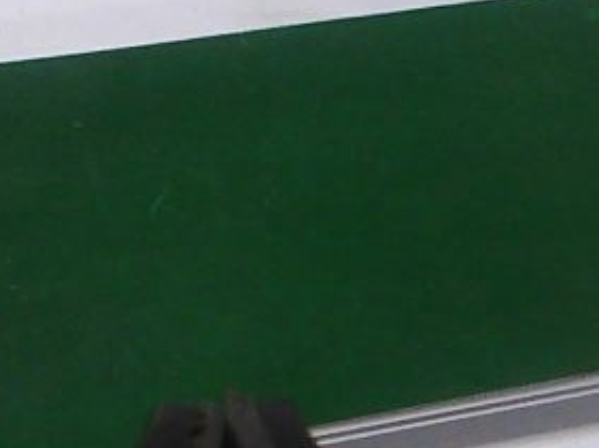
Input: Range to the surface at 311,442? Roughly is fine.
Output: About 0.11 metres.
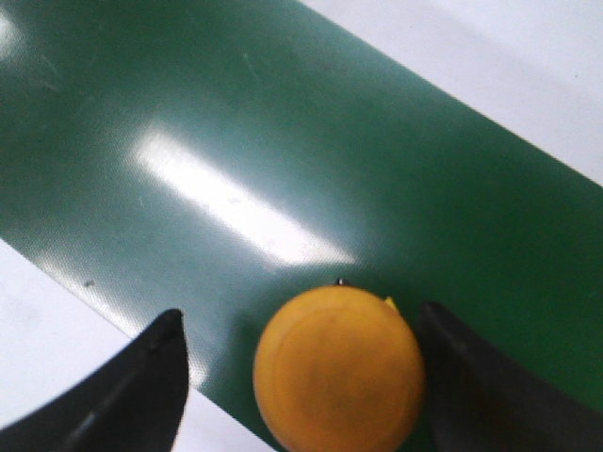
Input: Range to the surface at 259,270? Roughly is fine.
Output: About 0.18 metres.
